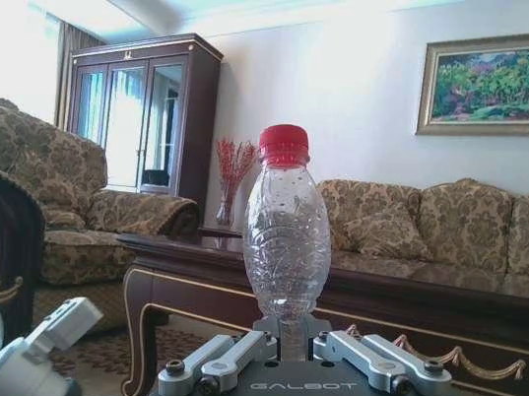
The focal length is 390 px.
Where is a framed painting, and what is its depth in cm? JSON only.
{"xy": [487, 86], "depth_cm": 259.8}
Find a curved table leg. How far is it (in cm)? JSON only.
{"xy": [141, 319], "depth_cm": 118.0}
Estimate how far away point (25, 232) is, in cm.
129.7
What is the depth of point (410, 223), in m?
2.443
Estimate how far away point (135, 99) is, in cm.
357.9
